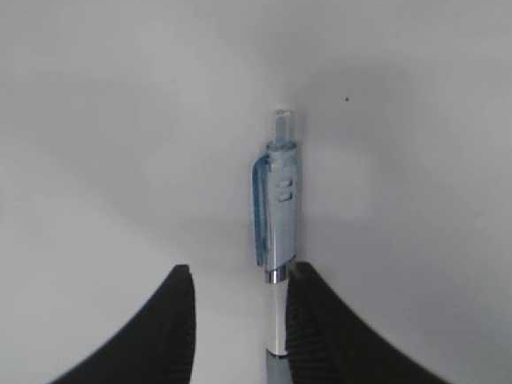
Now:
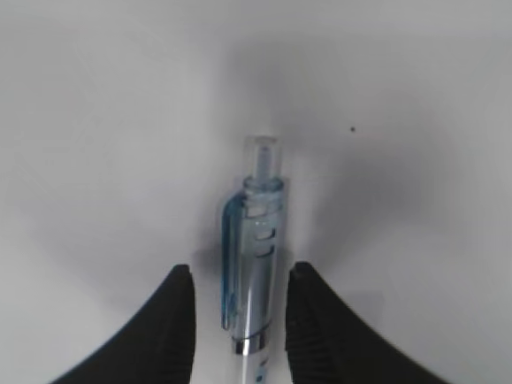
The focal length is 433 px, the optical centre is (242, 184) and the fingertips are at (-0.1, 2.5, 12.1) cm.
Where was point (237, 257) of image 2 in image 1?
[265, 205]
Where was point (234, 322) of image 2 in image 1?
[266, 259]
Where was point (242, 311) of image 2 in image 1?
[271, 247]
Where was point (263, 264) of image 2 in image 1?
[285, 208]
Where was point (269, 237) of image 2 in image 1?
[288, 185]
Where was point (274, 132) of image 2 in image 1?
[288, 106]
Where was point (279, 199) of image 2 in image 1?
[294, 155]
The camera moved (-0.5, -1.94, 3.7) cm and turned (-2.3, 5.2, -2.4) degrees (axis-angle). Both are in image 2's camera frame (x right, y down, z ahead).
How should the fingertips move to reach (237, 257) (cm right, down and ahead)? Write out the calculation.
Match in image 1: (265, 205)
Lens distortion: small
Corrected for the turn = (265, 205) rotated by (2.3, -5.2, 2.4) degrees = (225, 188)
Parallax in y = 188 − 257 = -69 px
Pixels from centre = 188 − 184 = 4 px
Depth = (focal length × move down − pixels from centre × move ahead) ÷ parallax = (433 × (-1.94) − 4 × 3.7) ÷ (-69) = (-840.02 − 14.8) ÷ (-69) = -854.82 ÷ (-69) = 12.4 cm
Right of the camera = (x − centre x) × depth ÷ focal length = (237 − 242) × 12.4 ÷ 433 = -0.1 cm
Down from the camera = (y − centre y) × depth ÷ focal length = (257 − 184) × 12.4 ÷ 433 = 2.1 cm
Offset = (right, down, depth) − fingertips = (-0.1, 2.1, 12.4) − (-0.1, 2.5, 12.1) = (0.0, -0.4, 0.3) cm
Would closing now pinch that exact spot? yes
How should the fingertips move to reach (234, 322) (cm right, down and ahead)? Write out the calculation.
Match in image 1: (266, 259)
Lens distortion: small
Corrected for the turn = (266, 259) rotated by (2.3, -5.2, 2.4) degrees = (224, 241)
Parallax in y = 241 − 322 = -81 px
Pixels from centre = 241 − 184 = 57 px
Depth = (focal length × move down − pixels from centre × move ahead) ÷ parallax = (433 × (-1.94) − 57 × 3.7) ÷ (-81) = (-840.02 − 210.9) ÷ (-81) = -1050.92 ÷ (-81) = 13.0 cm
Right of the camera = (x − centre x) × depth ÷ focal length = (234 − 242) × 13.0 ÷ 433 = -0.2 cm
Down from the camera = (y − centre y) × depth ÷ focal length = (322 − 184) × 13.0 ÷ 433 = 4.1 cm
Offset = (right, down, depth) − fingertips = (-0.2, 4.1, 13.0) − (-0.1, 2.5, 12.1) = (-0.1, 1.6, 0.9) cm
Would closing now pinch that exact spot? maybe
